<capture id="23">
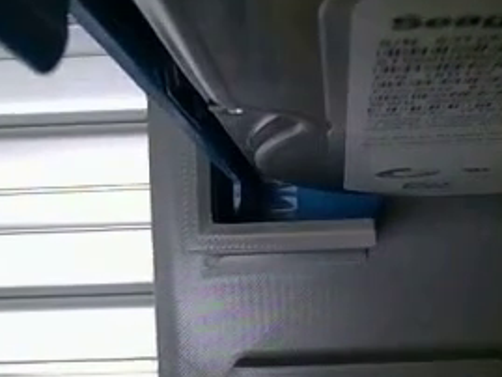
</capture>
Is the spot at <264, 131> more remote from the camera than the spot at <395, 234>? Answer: no
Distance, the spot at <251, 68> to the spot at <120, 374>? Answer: Roughly 124 mm.
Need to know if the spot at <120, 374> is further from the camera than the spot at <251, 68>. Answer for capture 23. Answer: yes
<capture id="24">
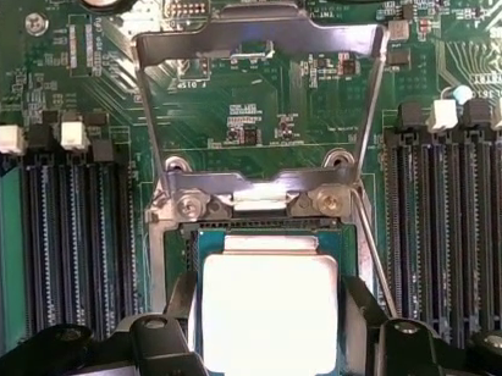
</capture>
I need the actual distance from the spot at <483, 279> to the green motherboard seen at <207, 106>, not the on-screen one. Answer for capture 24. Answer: ~110 mm
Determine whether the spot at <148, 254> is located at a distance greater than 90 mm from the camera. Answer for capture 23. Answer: yes
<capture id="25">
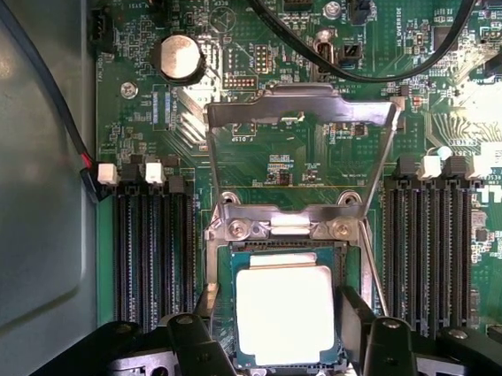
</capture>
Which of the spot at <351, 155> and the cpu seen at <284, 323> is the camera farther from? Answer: I think the spot at <351, 155>.
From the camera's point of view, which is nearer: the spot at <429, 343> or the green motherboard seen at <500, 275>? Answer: Closer: the spot at <429, 343>
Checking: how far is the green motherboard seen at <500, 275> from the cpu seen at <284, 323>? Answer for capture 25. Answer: Somewhere around 105 mm.
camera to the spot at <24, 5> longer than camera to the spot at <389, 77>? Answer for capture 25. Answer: no
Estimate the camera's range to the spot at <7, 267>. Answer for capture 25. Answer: 109 mm or so.
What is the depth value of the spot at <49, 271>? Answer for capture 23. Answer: Approximately 175 mm.
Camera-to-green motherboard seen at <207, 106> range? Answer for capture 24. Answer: I'd say 163 mm.
